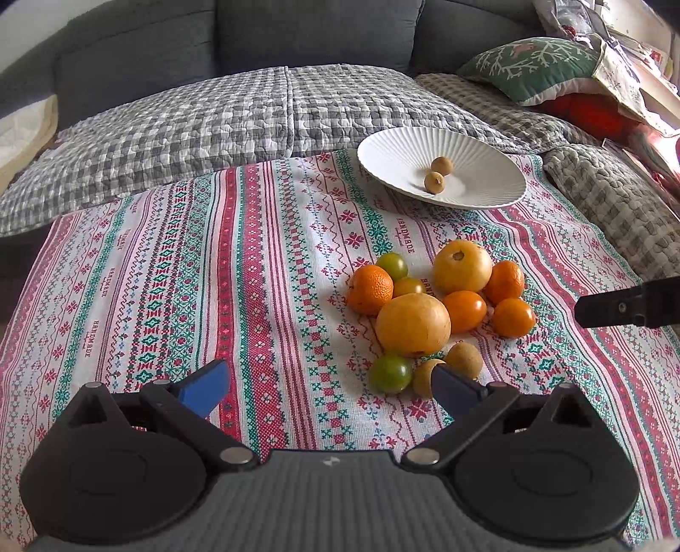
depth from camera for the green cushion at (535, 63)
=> 407 mm.
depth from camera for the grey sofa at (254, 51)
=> 666 mm.
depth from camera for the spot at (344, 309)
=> 249 mm.
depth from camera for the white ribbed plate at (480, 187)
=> 348 mm.
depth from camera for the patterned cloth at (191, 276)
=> 274 mm.
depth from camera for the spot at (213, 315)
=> 245 mm.
